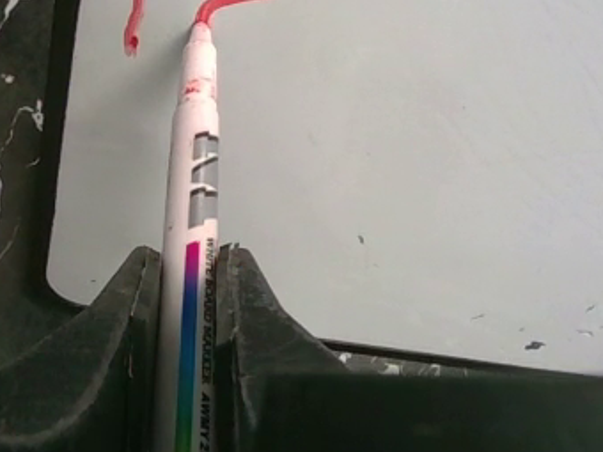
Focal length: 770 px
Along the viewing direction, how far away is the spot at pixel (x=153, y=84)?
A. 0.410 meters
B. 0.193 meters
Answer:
B
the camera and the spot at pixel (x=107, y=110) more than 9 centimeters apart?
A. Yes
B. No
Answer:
A
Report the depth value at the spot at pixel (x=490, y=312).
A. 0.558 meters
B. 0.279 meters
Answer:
B
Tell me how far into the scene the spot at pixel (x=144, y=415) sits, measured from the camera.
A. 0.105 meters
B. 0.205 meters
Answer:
A
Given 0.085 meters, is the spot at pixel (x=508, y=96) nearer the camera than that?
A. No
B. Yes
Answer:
A
